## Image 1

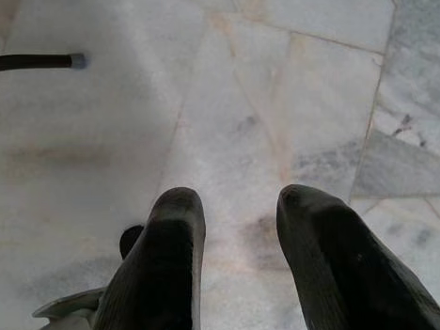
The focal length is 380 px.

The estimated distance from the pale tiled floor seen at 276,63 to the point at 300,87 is 6.0 cm.
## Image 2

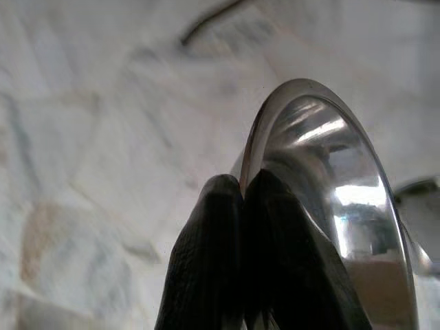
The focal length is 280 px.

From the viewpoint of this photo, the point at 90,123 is 84.3 cm away.
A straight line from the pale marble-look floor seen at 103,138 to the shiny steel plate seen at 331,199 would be 78.2 cm long.
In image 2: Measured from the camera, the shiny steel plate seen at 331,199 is 19.1 cm away.
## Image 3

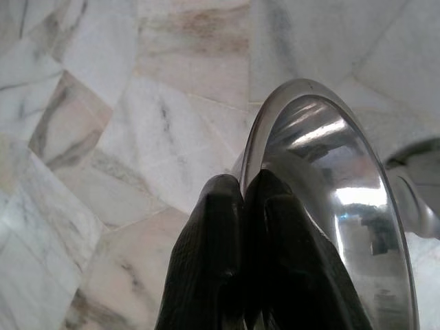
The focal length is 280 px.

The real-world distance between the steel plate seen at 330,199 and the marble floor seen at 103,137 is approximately 84.0 cm.
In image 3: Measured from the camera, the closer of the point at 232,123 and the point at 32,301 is the point at 232,123.
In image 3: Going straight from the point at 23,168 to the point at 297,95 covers 117.7 cm.
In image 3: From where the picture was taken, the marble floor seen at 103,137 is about 88.5 cm away.
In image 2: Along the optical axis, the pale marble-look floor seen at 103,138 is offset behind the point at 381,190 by 63.6 cm.
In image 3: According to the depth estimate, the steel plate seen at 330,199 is 18.5 cm from the camera.
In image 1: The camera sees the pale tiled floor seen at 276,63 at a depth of 69.0 cm.
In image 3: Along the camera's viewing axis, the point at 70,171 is 96.4 cm out.
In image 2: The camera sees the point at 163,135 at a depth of 78.8 cm.
